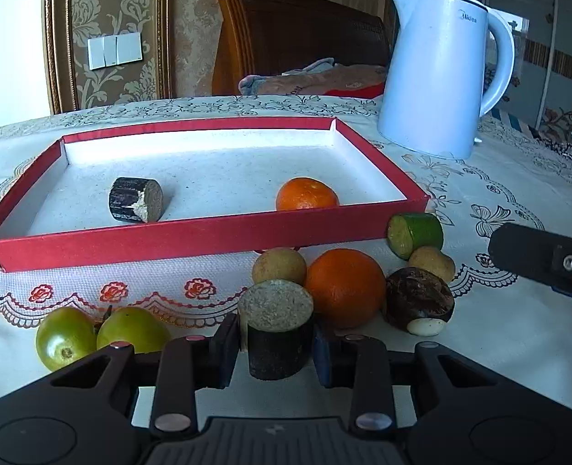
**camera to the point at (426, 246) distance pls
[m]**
0.208 m

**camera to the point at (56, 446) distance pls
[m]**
0.043 m

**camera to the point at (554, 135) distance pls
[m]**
2.563 m

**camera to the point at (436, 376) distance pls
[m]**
0.074 m

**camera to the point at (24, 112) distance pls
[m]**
0.660 m

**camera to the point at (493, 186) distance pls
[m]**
0.358 m

